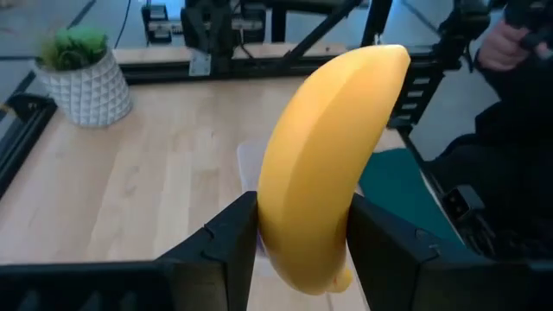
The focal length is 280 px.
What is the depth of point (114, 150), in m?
0.523
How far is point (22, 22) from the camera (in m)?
2.601
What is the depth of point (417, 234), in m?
0.071
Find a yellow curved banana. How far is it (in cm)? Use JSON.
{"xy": [327, 132], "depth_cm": 8.5}
